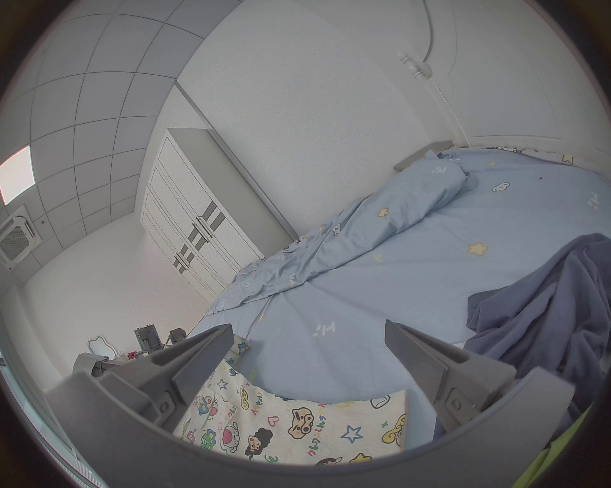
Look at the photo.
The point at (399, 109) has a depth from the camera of 949 millimeters.
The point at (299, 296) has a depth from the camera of 495 millimeters.
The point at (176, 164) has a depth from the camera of 1160 millimeters.
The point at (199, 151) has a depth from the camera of 1243 millimeters.
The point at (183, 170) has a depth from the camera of 1174 millimeters.
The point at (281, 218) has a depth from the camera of 1701 millimeters.
